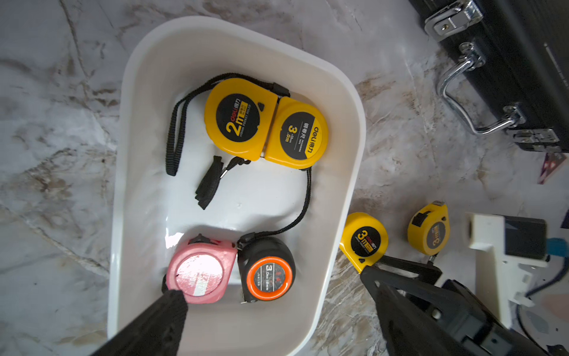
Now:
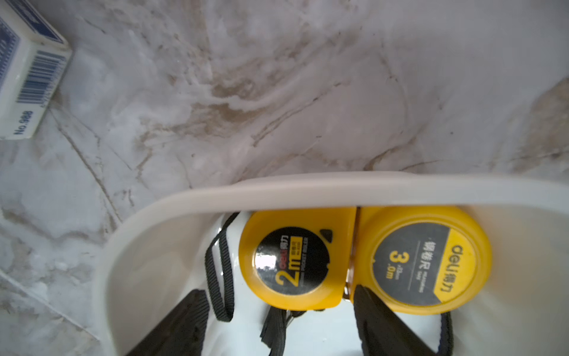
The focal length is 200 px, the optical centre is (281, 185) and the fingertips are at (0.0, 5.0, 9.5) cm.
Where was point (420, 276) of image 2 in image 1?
[300, 142]
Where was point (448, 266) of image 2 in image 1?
[312, 138]
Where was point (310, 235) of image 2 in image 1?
[252, 103]
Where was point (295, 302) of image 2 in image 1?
[234, 147]
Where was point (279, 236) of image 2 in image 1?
[235, 98]
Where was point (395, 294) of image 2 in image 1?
[288, 151]
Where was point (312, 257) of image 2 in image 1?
[250, 118]
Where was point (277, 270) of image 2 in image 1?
[228, 121]
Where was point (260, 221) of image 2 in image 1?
[225, 84]
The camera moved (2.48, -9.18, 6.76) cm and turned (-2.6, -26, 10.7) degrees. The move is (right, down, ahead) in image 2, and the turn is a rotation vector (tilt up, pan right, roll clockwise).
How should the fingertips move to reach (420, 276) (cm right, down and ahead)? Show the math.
Match in image 1: (300, 142)
Lens distortion: small
Corrected for the turn = (300, 142) rotated by (2.6, 26, -10.7) degrees = (392, 112)
Disparity in y = 112 - 276 = -164 px
Pixels from centre = 112 - 185 = -73 px
Depth = (focal length * move down - pixels from centre * move ahead) / disparity = (200 * (-9.18) - (-73) * 6.76) / (-164) = (-1836 - (-493.48)) / (-164) = -1342.52 / (-164) = 8.2 cm
Right of the camera: about 5.7 cm
Down from the camera: about 3.5 cm
From the fingertips = (right, down, depth) - fingertips = (5.7, 3.5, 8.2) - (0.0, 5.0, 9.5) = (5.7, -1.5, -1.3) cm
Would closing now pinch that exact spot? no
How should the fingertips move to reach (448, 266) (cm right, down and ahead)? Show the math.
Match in image 1: (312, 138)
Lens distortion: small
Corrected for the turn = (312, 138) rotated by (2.6, 26, -10.7) degrees = (407, 103)
Disparity in y = 103 - 266 = -163 px
Pixels from centre = 103 - 185 = -82 px
Depth = (focal length * move down - pixels from centre * move ahead) / disparity = (200 * (-9.18) - (-82) * 6.76) / (-163) = (-1836 - (-554.32)) / (-163) = -1281.68 / (-163) = 7.9 cm
Right of the camera: about 6.7 cm
Down from the camera: about 3.0 cm
From the fingertips = (right, down, depth) - fingertips = (6.7, 3.0, 7.9) - (0.0, 5.0, 9.5) = (6.7, -2.0, -1.6) cm
Would closing now pinch that exact spot? no
